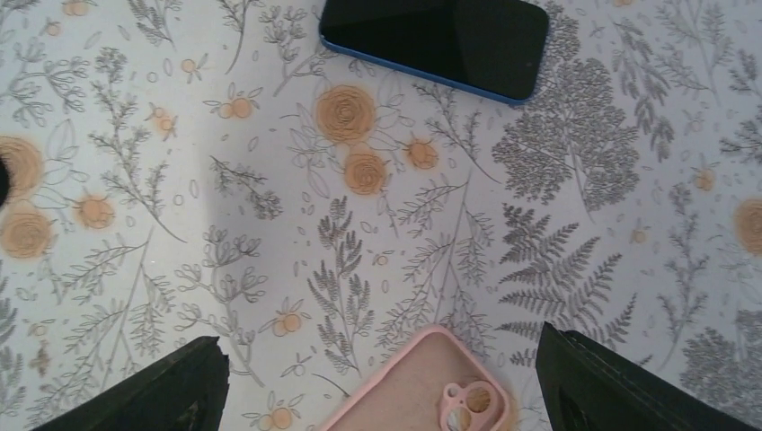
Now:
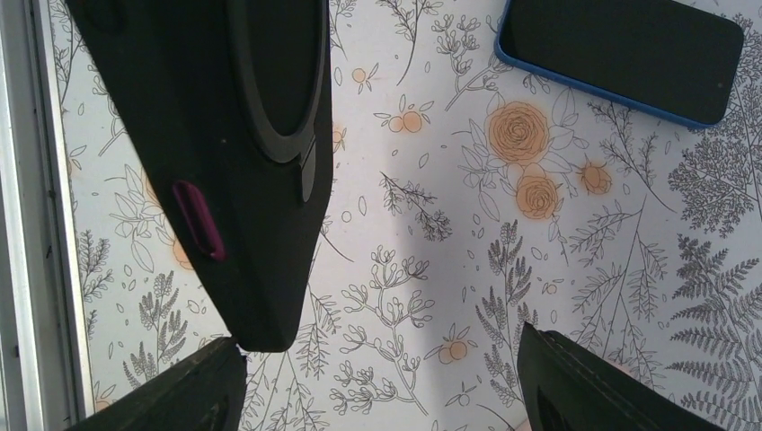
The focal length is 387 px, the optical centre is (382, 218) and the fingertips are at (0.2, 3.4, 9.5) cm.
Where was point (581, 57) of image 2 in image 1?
[400, 41]
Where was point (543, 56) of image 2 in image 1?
[364, 41]
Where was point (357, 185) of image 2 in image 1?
[188, 169]
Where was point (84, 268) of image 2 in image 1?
out of view
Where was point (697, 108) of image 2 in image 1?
[510, 85]
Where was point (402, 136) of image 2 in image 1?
[231, 122]
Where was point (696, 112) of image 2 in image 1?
[510, 89]
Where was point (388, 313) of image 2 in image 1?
[222, 290]
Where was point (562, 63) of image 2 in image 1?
[382, 48]
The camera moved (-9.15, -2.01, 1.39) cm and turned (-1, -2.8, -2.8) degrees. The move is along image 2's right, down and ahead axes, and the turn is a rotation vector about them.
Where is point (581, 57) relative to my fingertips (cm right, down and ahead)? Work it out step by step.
Same point in image 1: (400, 41)
Lens distortion: small
With the camera's turn undone = (400, 41) rotated by (1, 2.8, 2.8) degrees = (428, 34)
Shift in x = 428 - 581 = -153 px
Pixels from centre = 428 - 382 = 46 px
Depth = (focal length * move right - pixels from centre * move ahead) / shift = (387 * (-9.15) - 46 * 1.39) / (-153) = (-3541.05 - 63.94) / (-153) = -3604.99 / (-153) = 23.6 cm
Right of the camera: about 12.3 cm
Down from the camera: about -9.9 cm
Offset = (right, down, depth) - fingertips = (12.3, -9.9, 23.6) - (0.2, 3.4, 9.5) = (12.1, -13.3, 14.1) cm
Between the fingers? no
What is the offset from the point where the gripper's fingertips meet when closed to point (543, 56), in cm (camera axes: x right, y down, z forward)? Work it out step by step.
Same point in image 1: (364, 41)
Lens distortion: small
With the camera's turn undone = (364, 41) rotated by (1, 2.8, 2.8) degrees = (392, 33)
Shift in x = 392 - 543 = -151 px
Pixels from centre = 392 - 382 = 10 px
Depth = (focal length * move right - pixels from centre * move ahead) / shift = (387 * (-9.15) - 10 * 1.39) / (-151) = (-3541.05 - 13.9) / (-151) = -3554.95 / (-151) = 23.5 cm
Right of the camera: about 9.8 cm
Down from the camera: about -10.0 cm
Offset = (right, down, depth) - fingertips = (9.8, -10.0, 23.5) - (0.2, 3.4, 9.5) = (9.6, -13.4, 14.0) cm
Between the fingers? no
